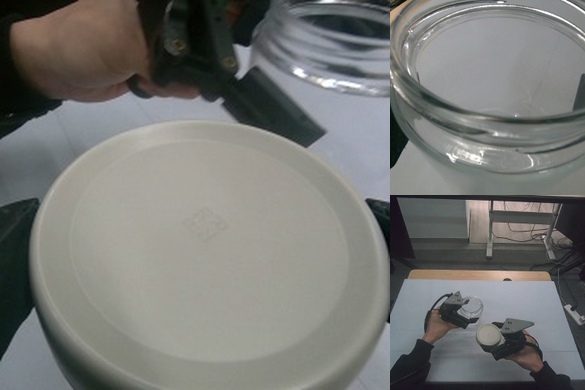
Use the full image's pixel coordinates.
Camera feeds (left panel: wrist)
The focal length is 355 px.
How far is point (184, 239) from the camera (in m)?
0.08
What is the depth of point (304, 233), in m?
0.08
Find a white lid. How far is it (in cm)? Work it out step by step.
Location: (205, 250)
Endpoints: (31, 255), (387, 255)
Apparent size = 387 − 31 = 356 px
True size ≈ 7.6 cm
Distance = focal length × true size ÷ apparent size = 355 × 7.6 ÷ 356 = 7.6 cm
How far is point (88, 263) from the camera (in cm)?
7.5
